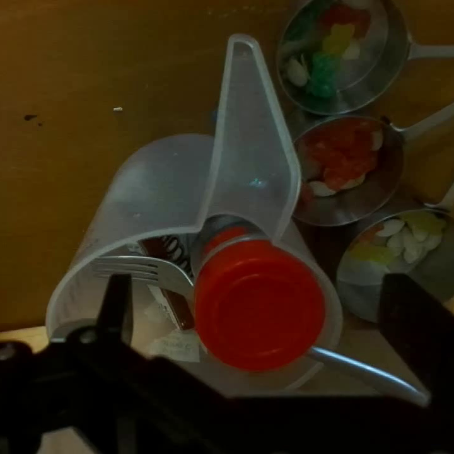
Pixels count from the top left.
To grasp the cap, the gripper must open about 0.050 m.
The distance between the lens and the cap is 0.185 m.
